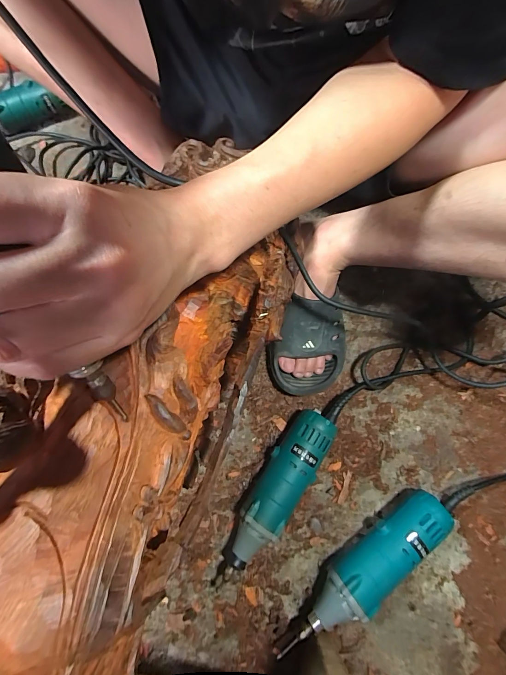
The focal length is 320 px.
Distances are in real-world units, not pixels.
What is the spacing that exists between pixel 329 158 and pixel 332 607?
0.42 m

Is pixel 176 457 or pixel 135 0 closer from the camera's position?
pixel 176 457

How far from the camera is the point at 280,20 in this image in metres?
0.21

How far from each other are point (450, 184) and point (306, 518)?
393mm

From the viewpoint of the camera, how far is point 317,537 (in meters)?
0.40

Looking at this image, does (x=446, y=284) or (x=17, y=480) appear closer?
(x=17, y=480)

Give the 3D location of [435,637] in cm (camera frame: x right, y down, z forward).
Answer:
(20.8, 34.2, 36.3)

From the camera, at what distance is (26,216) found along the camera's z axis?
0.11 meters

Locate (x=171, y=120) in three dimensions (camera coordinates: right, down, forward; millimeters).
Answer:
(-105, -280, 410)

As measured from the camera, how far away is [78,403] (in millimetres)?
195

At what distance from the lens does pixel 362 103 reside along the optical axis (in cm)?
21.4

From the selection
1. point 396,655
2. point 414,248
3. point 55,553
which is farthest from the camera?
point 396,655

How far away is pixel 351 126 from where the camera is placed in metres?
0.21

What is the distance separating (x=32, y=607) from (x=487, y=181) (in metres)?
0.36

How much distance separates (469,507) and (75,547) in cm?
45.2

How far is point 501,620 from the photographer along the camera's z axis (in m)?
0.37

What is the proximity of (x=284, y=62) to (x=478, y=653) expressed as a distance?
673 millimetres

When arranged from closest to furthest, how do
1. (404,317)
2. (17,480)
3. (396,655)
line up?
(17,480), (396,655), (404,317)

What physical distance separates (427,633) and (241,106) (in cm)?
64.2

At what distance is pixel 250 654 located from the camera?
1.195 feet

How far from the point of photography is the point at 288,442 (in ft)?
1.27

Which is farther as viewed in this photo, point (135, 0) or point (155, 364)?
point (135, 0)

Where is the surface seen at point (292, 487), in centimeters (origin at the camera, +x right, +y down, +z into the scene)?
(4.6, 17.3, 36.8)
